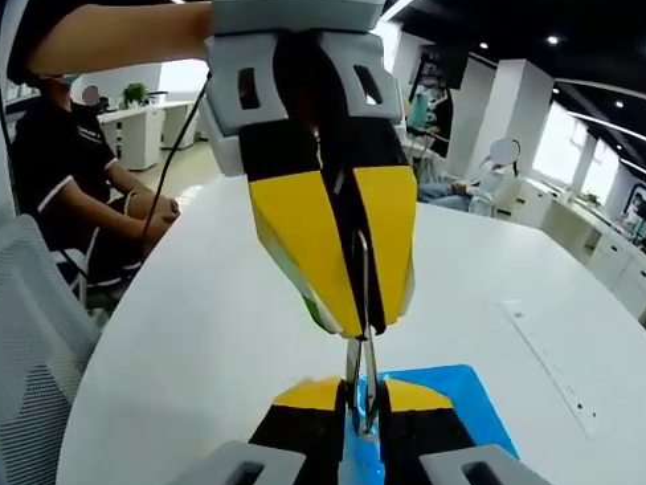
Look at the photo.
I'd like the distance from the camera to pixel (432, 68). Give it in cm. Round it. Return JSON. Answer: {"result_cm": 154}
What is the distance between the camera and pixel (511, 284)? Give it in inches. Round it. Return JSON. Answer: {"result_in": 18}
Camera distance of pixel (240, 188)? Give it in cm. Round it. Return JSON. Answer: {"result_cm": 64}
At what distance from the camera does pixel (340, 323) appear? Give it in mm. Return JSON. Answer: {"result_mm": 70}
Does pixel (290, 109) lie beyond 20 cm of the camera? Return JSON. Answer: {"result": false}
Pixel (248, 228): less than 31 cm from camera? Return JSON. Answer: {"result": false}
